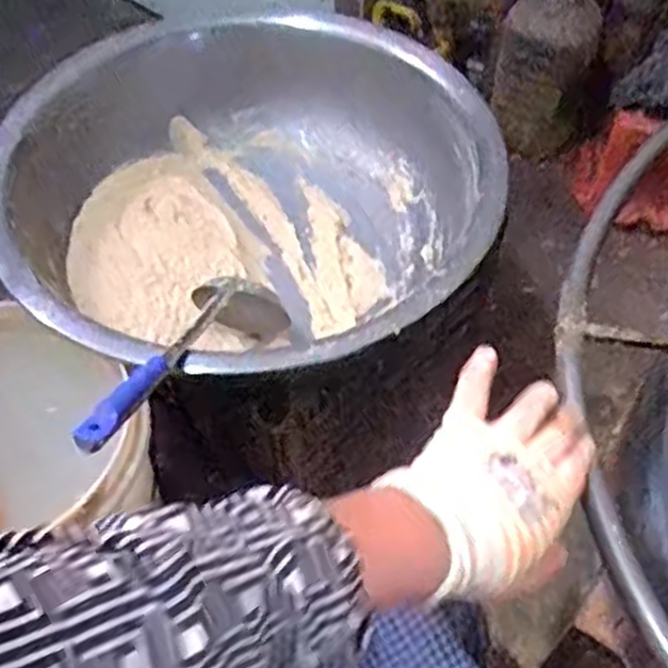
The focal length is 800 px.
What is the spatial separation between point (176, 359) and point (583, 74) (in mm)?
962

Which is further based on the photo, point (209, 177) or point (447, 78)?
point (209, 177)

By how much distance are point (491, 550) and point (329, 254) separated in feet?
2.042

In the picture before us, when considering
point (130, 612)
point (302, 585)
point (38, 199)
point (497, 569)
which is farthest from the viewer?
point (38, 199)

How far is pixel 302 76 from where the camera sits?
1.074 meters

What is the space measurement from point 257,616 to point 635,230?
1.138m

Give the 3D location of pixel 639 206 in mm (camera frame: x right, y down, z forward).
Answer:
(487, -204, 1265)

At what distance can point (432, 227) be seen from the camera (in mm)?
967

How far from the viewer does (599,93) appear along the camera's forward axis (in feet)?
4.384

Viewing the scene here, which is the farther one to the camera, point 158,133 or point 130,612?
point 158,133

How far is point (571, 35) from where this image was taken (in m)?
1.302

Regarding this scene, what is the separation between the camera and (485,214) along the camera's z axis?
80.9 centimetres

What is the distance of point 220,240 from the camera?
0.945 meters

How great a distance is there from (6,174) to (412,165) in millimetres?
475

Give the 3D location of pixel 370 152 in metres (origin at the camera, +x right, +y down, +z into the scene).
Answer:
(0.047, -0.236, 1.042)

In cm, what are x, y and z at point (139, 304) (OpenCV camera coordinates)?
(-21.5, -3.3, 88.9)

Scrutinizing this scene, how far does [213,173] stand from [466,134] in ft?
1.117

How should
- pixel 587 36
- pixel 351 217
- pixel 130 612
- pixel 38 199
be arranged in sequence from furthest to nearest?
pixel 587 36
pixel 351 217
pixel 38 199
pixel 130 612

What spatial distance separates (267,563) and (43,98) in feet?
2.460

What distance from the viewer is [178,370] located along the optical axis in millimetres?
682

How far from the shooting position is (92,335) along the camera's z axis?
0.735 meters

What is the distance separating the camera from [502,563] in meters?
0.393

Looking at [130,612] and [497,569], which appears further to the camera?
[497,569]
